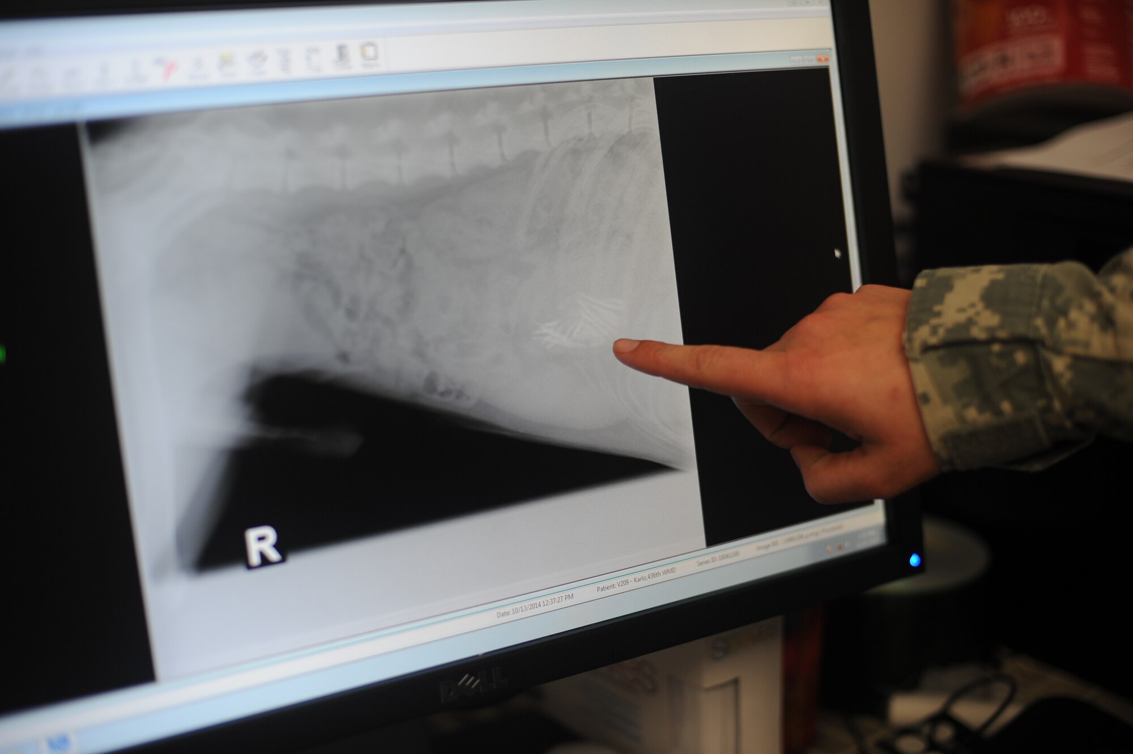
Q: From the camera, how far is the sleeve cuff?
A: 59.1 cm.
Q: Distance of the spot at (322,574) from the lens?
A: 60.5 cm.
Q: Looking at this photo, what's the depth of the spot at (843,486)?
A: 62.7 cm.
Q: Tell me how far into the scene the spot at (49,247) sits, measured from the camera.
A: 55.3 cm.
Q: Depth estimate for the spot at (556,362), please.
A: 66.2 cm.
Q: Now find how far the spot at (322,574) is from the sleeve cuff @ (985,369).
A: 37.4 cm.
